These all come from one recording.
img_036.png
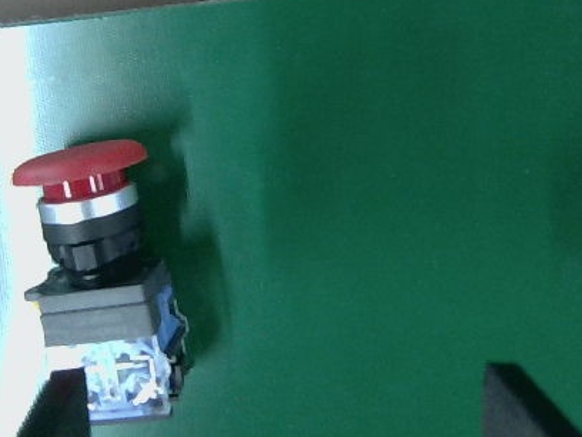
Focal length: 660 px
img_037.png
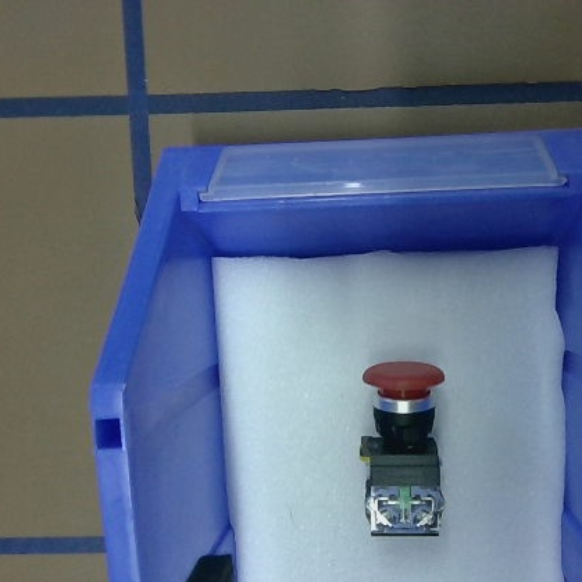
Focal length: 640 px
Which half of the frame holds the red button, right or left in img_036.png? Left.
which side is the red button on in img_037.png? Right.
